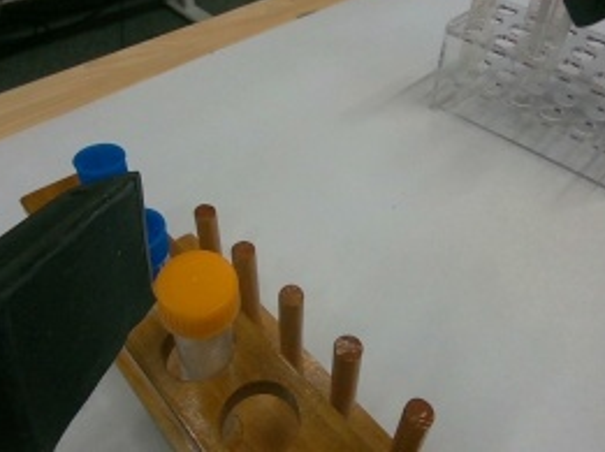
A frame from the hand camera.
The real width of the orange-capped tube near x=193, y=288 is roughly 0.019m.
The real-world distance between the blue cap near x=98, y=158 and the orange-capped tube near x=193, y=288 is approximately 0.070m.
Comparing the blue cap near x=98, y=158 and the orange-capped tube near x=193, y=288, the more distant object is the blue cap.
